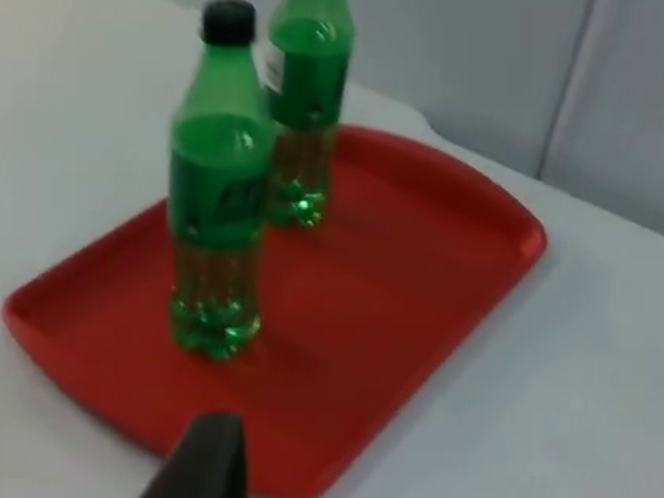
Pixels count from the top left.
The bottle located at <222, 128> would linger in the frame longest under a pan in which direction, right or left?

Left

Which direction, left or right, would a camera pan that heads toward the bottle located at <222, 128>?

Left

